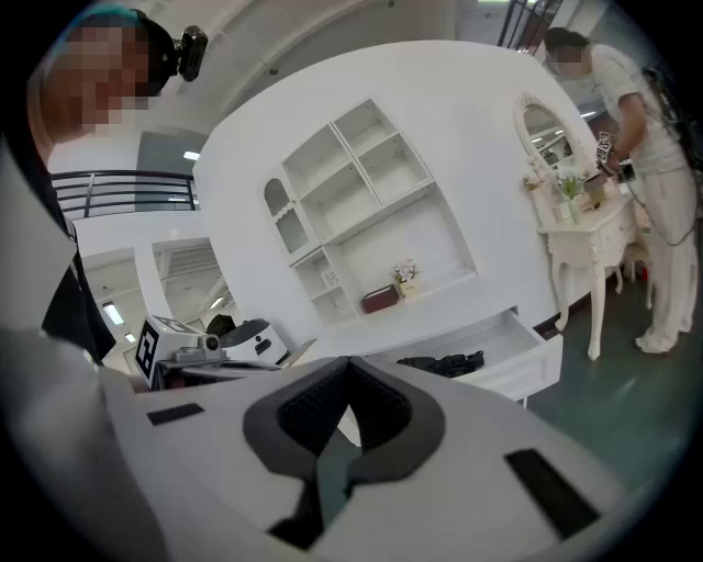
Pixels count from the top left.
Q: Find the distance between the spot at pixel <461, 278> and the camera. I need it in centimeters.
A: 75.6 centimeters
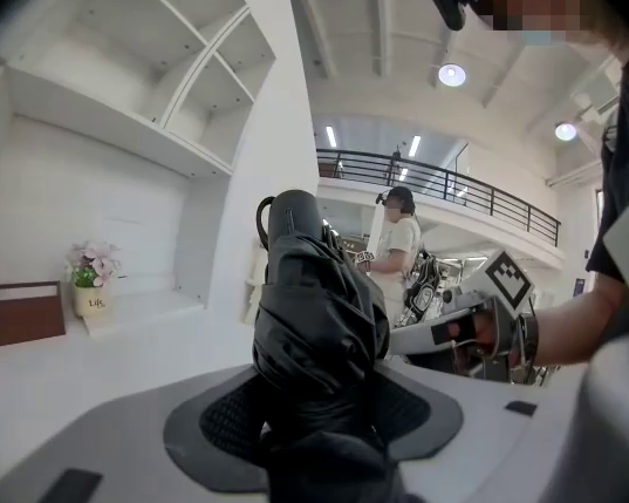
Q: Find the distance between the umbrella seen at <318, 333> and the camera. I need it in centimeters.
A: 8.2 centimeters
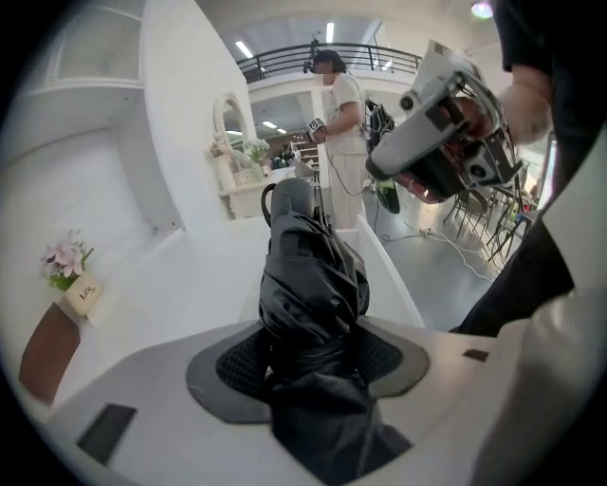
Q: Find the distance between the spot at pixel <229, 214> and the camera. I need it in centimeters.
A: 102.5 centimeters
